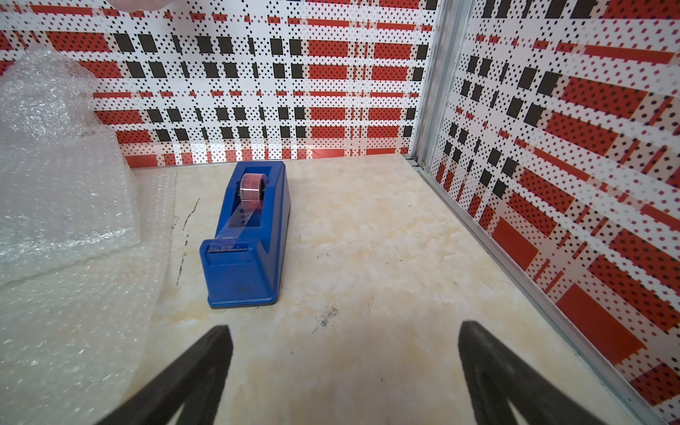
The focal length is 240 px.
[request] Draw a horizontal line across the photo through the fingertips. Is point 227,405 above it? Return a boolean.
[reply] False.
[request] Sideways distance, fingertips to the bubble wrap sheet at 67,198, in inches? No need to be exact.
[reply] Maybe 12 inches to the left.
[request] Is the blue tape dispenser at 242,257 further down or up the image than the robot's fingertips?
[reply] In the image, the blue tape dispenser at 242,257 appears further up.
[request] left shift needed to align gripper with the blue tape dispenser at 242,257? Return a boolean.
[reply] true
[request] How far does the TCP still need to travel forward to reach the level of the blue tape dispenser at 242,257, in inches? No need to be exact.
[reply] The blue tape dispenser at 242,257: 4 inches.
